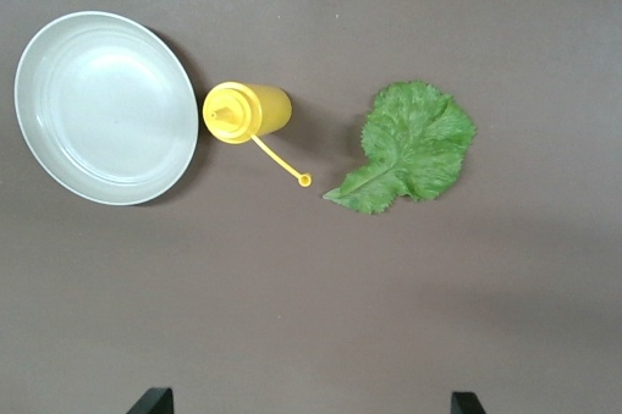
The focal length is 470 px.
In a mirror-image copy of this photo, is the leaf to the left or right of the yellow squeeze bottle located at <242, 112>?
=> left
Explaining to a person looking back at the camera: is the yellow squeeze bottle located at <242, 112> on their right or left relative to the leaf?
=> right
